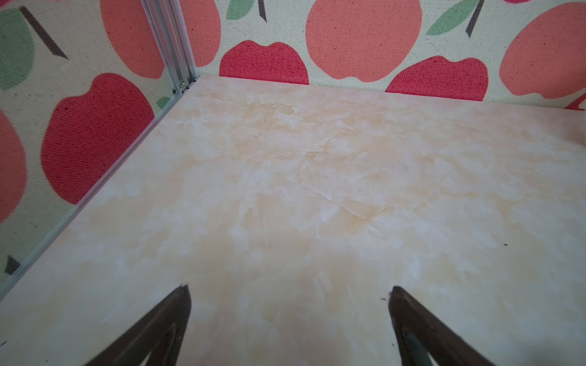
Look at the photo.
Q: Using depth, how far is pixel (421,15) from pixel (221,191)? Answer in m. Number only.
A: 0.400
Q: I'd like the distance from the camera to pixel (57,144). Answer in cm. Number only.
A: 22.7
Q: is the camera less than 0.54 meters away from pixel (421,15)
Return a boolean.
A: True
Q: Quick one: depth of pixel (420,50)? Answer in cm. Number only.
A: 35.8
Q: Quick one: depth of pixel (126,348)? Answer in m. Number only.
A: 0.061
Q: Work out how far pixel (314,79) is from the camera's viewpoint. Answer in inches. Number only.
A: 16.2
